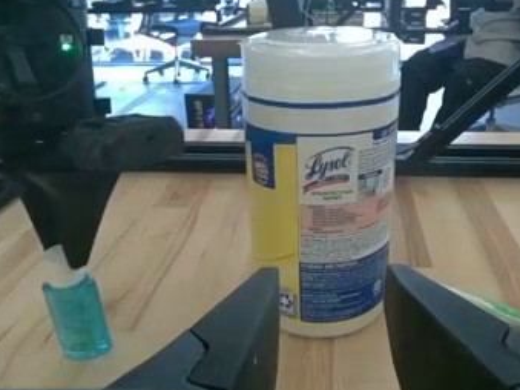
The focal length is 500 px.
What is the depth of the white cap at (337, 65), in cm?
31.6
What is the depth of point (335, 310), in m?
0.361
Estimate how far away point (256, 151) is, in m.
0.329
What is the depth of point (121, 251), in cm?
49.8
